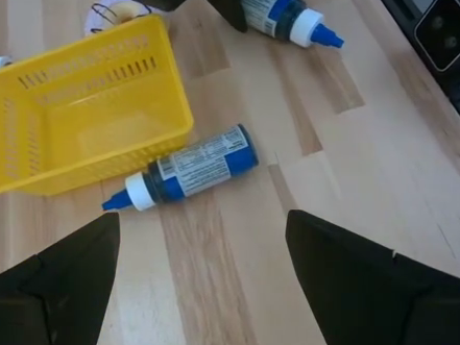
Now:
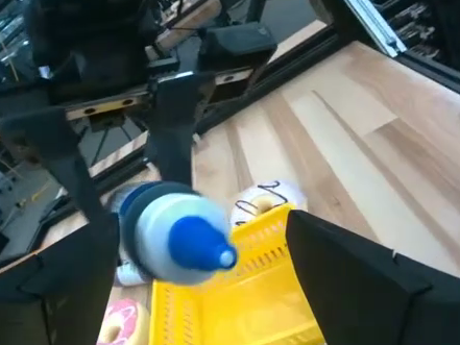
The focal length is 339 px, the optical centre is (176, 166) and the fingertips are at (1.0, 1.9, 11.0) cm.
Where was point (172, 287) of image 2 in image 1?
[12, 96]
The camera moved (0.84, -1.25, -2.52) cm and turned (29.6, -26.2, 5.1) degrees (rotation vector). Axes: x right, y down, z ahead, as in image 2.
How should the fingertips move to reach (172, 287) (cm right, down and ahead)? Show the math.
Match in image 1: (12, 96)
Lens distortion: small, but the parallax is too slight for a reliable depth
Depth ≈ 34.0 cm
Right of the camera = (x − centre x) × depth ÷ focal length = (172 − 176) × 34.0 ÷ 339 = -0.4 cm
Down from the camera = (y − centre y) × depth ÷ focal length = (287 − 166) × 34.0 ÷ 339 = 12.1 cm
Offset = (right, down, depth) − fingertips = (-0.4, 12.1, 34.0) − (1.0, 1.9, 11.0) = (-1.4, 10.2, 23.0) cm
Would closing now pinch that exact spot? no
